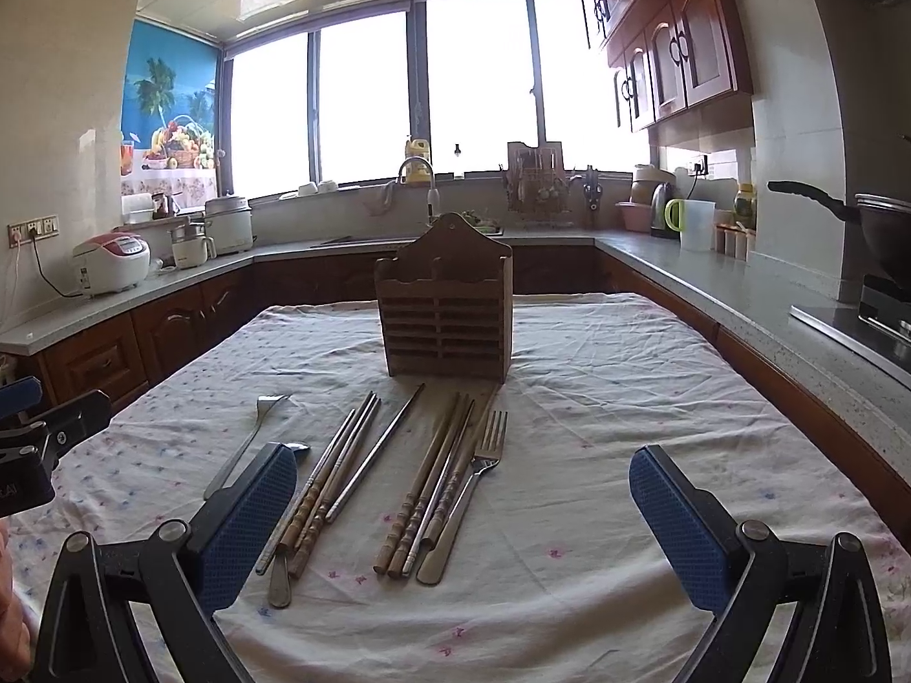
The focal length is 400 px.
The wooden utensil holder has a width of 152 millimeters.
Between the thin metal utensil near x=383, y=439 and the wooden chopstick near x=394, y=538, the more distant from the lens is the thin metal utensil.
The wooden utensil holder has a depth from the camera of 427 millimeters.
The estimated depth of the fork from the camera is 326 millimeters.
